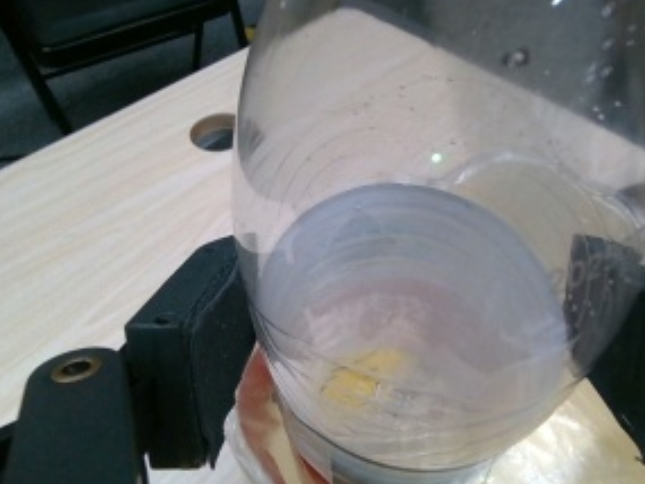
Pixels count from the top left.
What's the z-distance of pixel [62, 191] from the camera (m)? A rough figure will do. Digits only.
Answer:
0.39
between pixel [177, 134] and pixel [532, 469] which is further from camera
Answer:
pixel [177, 134]
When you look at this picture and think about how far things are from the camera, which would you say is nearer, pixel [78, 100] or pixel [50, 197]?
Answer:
pixel [50, 197]
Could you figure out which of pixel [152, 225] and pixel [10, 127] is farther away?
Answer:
pixel [10, 127]
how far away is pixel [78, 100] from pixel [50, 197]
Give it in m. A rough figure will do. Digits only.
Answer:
1.21
